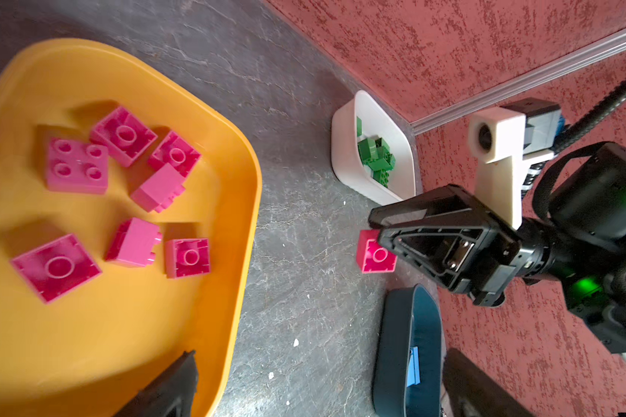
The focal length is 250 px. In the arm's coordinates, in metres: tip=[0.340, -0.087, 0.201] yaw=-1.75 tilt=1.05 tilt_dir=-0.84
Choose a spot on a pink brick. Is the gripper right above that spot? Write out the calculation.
Pink brick: at (58, 265)
Spot straight below the gripper: (155, 330)
Gap right in the picture ≈ -0.069 m
Gap up in the picture ≈ 0.044 m
Picture right, in the arm's axes = (cos(yaw), sin(yaw)) = (cos(-1.75), sin(-1.75)) = (-0.178, -0.984)
Picture up, in the arm's axes = (-sin(yaw), cos(yaw)) = (0.984, -0.178)
Move = gap right × picture right + gap up × picture up = -0.069 × (-0.178, -0.984) + 0.044 × (0.984, -0.178) = (0.056, 0.060) m
Goal = tip + move = (0.340, -0.087) + (0.056, 0.060) = (0.396, -0.027) m
Distance to move = √(0.056² + 0.060²) = 0.082 m
Lined up (within 0.02 m)? 0.082 ≥ 0.02, so no
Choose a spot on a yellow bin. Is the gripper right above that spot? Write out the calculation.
Yellow bin: at (61, 360)
Spot straight below the gripper: (155, 330)
Gap right in the picture ≈ -0.056 m
Gap up in the picture ≈ -0.013 m
Picture right, in the arm's axes = (cos(yaw), sin(yaw)) = (cos(-1.75), sin(-1.75)) = (-0.178, -0.984)
Picture up, in the arm's axes = (-sin(yaw), cos(yaw)) = (0.984, -0.178)
Move = gap right × picture right + gap up × picture up = -0.056 × (-0.178, -0.984) + (-0.013) × (0.984, -0.178) = (-0.003, 0.057) m
Goal = tip + move = (0.340, -0.087) + (-0.003, 0.057) = (0.337, -0.030) m
Distance to move = √((-0.003)² + 0.057²) = 0.057 m
Lined up (within 0.02 m)? 0.057 ≥ 0.02, so no
